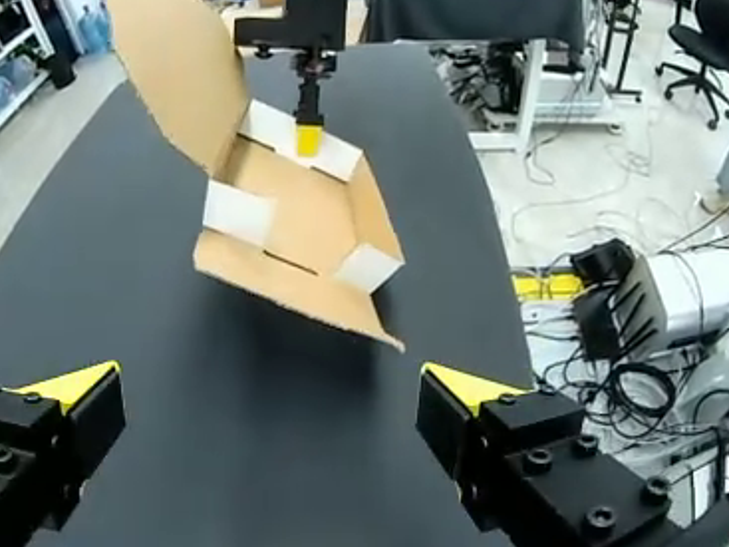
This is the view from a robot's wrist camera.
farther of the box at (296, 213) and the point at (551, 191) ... point at (551, 191)
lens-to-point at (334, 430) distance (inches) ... 13.1
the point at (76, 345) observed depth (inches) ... 14.7
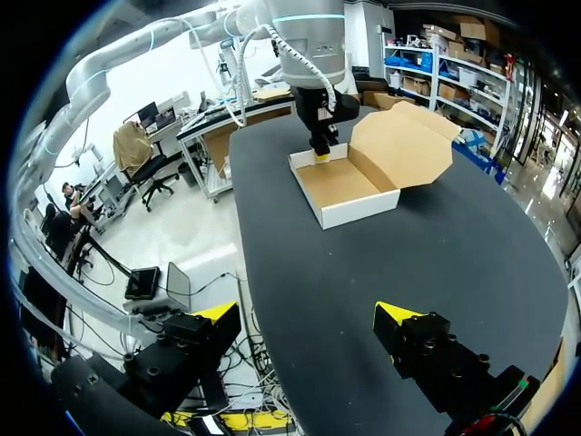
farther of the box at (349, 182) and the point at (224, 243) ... point at (224, 243)
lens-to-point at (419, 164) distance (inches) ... 10.8
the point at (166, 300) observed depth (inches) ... 29.0
